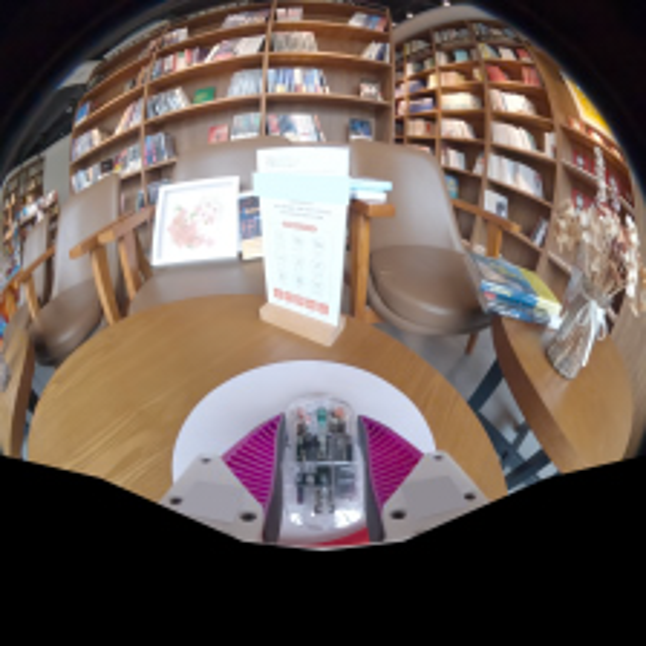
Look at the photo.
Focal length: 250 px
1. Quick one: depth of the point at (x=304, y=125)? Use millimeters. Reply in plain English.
The distance from the camera to the point at (x=304, y=125) is 1276 mm.
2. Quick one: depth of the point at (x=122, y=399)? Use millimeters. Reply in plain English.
The distance from the camera to the point at (x=122, y=399) is 212 mm.
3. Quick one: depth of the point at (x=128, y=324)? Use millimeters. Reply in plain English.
The distance from the camera to the point at (x=128, y=324) is 318 mm.
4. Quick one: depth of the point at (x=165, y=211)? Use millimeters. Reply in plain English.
The distance from the camera to the point at (x=165, y=211) is 660 mm.
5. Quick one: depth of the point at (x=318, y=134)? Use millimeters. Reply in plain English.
The distance from the camera to the point at (x=318, y=134) is 1337 mm.
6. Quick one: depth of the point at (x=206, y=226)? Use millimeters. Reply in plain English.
The distance from the camera to the point at (x=206, y=226) is 704 mm.
